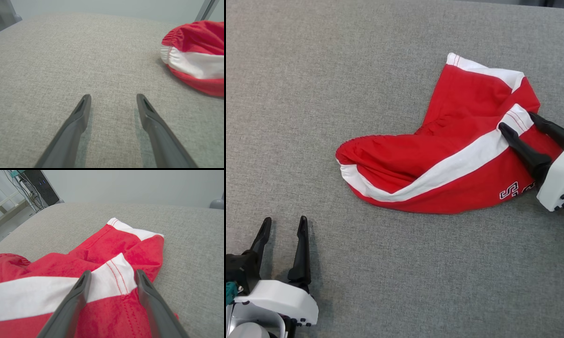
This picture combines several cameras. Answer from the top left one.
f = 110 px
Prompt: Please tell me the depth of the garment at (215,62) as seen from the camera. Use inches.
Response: 4.2 in

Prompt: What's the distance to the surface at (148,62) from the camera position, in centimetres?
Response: 16.1 cm

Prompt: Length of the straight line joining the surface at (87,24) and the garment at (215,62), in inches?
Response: 9.5 in

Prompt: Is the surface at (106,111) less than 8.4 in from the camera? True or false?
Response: true

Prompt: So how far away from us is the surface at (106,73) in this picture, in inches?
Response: 5.7 in

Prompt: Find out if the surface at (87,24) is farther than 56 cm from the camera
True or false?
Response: false

